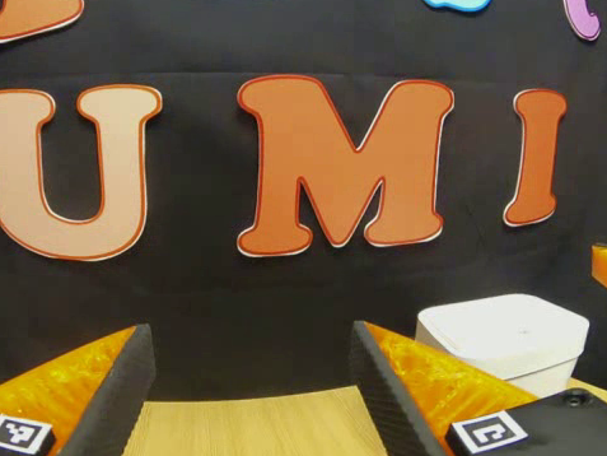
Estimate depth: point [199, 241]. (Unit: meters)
about 0.585 meters

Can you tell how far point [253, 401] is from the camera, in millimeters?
about 701 millimeters

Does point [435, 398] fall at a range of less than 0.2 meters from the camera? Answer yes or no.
yes

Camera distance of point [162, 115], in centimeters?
about 52.9 centimeters

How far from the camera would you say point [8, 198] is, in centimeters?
about 50.9 centimeters

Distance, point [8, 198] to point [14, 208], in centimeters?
about 2.1 centimeters

